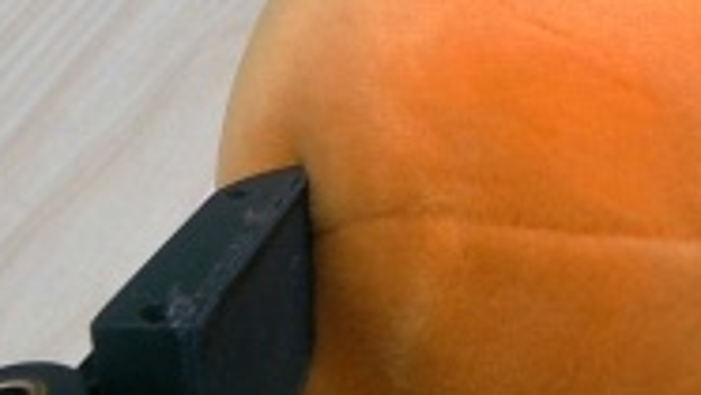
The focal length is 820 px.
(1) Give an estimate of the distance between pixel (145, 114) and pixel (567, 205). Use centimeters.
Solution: around 16.4 cm
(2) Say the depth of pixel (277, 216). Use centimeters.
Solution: around 8.4 cm
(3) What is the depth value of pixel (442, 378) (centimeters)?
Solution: around 8.3 cm
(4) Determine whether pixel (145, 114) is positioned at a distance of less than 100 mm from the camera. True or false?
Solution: false
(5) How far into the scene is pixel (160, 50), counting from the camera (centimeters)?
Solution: around 23.4 cm
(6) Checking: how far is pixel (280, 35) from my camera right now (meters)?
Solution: around 0.099 m
